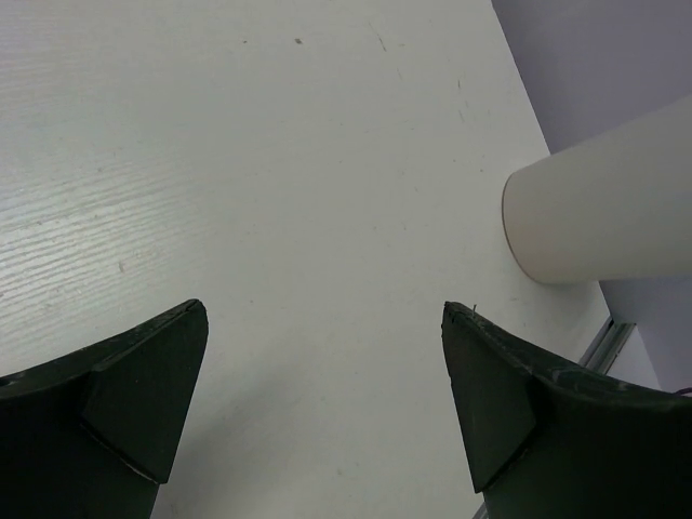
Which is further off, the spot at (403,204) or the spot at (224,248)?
the spot at (403,204)
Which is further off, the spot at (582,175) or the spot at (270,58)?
the spot at (582,175)
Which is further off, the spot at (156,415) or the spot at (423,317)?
the spot at (423,317)
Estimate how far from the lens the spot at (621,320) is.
about 719 mm
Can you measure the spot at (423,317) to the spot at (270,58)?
about 273 mm
